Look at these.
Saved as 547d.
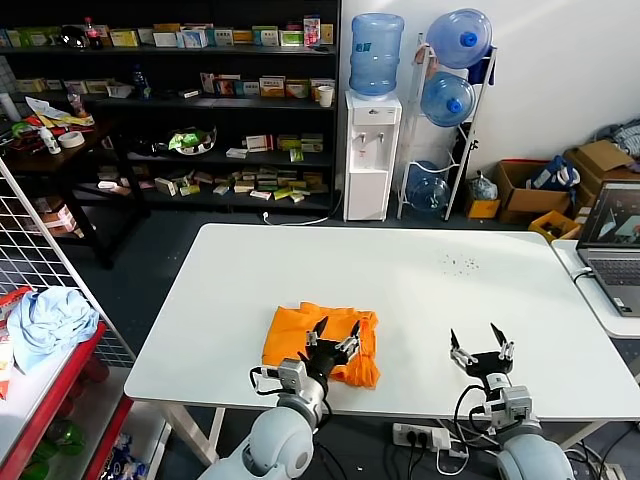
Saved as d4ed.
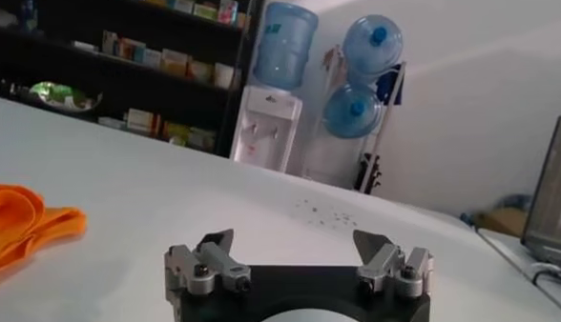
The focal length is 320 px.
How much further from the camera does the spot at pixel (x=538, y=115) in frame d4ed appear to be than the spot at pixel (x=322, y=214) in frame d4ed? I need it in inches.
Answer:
Approximately 52.2 in.
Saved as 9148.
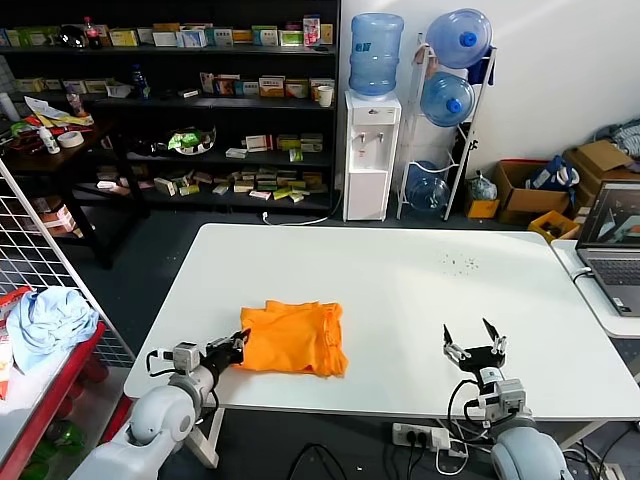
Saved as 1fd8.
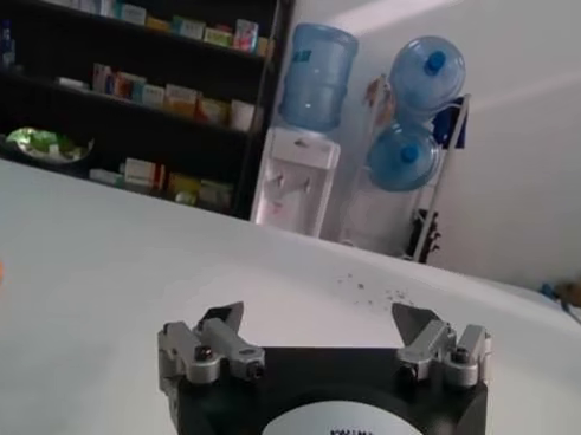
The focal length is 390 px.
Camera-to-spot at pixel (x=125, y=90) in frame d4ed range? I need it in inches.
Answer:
Looks like 74.6 in.
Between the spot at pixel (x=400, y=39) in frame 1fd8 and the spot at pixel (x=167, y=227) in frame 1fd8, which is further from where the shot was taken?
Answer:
The farther one is the spot at pixel (x=400, y=39) in frame 1fd8.
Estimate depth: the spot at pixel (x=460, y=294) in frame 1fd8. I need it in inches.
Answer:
22.7 in or so.
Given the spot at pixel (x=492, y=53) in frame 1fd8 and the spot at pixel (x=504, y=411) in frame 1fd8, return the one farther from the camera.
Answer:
It's the spot at pixel (x=492, y=53) in frame 1fd8.
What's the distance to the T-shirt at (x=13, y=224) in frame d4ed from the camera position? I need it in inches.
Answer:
Roughly 11.0 in from the viewpoint.
